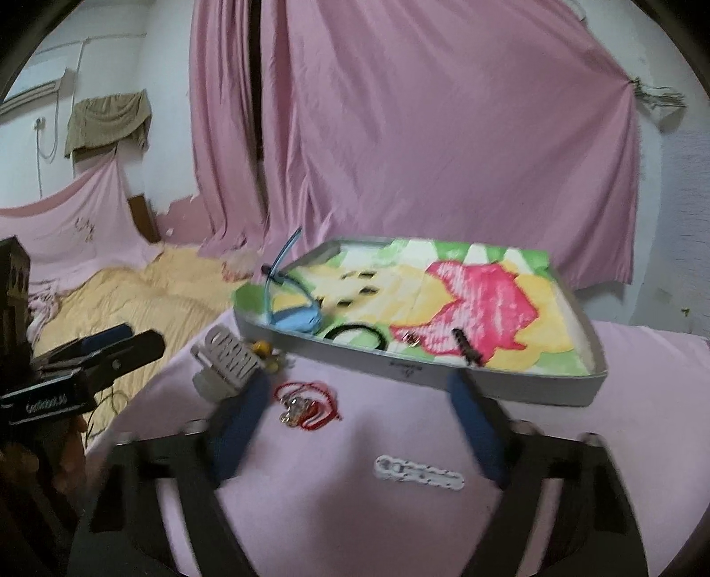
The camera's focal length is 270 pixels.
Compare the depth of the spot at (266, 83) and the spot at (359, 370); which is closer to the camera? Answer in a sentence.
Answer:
Looking at the spot at (266, 83) and the spot at (359, 370), what sits nearer the lens is the spot at (359, 370).
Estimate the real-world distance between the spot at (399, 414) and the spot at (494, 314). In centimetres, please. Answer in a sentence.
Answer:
A straight line from the spot at (399, 414) to the spot at (494, 314) would be 17.2 cm long.
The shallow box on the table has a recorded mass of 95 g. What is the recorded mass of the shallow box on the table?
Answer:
The recorded mass of the shallow box is 95 g.
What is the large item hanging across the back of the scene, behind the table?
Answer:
A pink curtain
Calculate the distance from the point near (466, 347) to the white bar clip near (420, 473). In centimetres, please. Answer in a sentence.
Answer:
The direct distance between the point near (466, 347) and the white bar clip near (420, 473) works out to 12.5 cm.
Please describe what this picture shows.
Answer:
The picture shows a robotic gripper facing a pink-covered table that holds a shallow box with a colourful painted interior and several small accessories, with a bed and pink hangings in the background.
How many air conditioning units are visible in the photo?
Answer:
There is one air conditioning unit visible.
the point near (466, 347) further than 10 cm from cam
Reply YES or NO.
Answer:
YES
